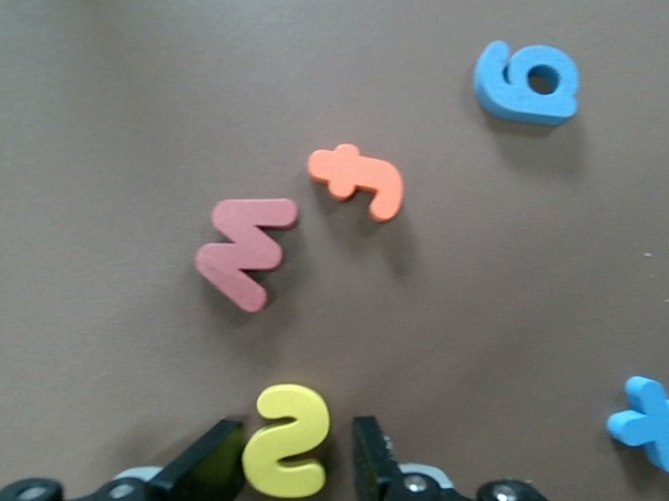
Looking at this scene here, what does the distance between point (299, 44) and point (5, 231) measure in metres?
0.11

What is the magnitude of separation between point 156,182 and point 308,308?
0.06 m

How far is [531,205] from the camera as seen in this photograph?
16.6 centimetres

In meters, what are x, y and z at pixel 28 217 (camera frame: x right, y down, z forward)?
(-0.094, -0.010, 0.150)

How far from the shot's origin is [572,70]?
164 millimetres

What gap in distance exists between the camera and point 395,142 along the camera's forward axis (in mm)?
163

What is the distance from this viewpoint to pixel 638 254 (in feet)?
0.55

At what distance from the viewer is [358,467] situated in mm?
149

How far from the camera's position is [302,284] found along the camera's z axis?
15.6 centimetres

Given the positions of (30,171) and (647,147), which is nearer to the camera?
(30,171)

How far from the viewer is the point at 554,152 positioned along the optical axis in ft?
0.55

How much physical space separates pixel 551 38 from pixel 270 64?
97mm

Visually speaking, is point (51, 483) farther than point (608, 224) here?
No

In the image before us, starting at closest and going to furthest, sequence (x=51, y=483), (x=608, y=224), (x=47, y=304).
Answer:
(x=51, y=483) → (x=47, y=304) → (x=608, y=224)

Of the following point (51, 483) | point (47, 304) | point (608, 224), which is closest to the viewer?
point (51, 483)

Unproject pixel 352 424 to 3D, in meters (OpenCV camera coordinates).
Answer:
(0.006, 0.055, 0.155)

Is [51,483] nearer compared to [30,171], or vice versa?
[51,483]

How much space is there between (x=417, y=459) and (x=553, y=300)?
0.07m

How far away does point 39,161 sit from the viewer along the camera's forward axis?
15.1 centimetres

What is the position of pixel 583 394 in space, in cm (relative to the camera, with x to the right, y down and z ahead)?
(8.2, 4.7, 16.3)

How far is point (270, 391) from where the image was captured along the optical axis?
147 mm

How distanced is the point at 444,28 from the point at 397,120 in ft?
0.12

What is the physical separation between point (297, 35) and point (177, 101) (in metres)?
0.04
